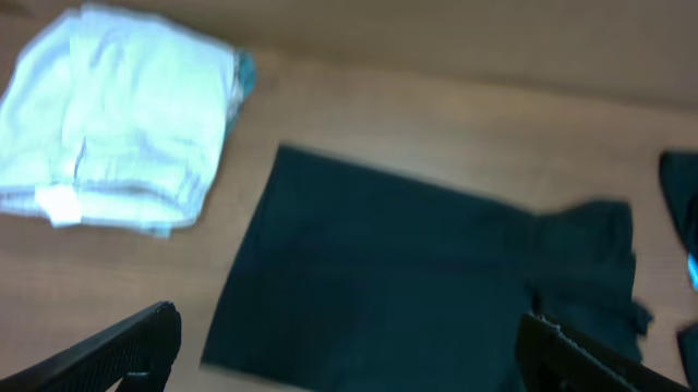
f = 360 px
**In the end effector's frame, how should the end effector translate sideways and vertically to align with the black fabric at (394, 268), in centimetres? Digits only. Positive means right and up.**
(6.5, -25.1)

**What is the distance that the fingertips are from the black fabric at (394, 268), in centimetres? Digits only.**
43.6

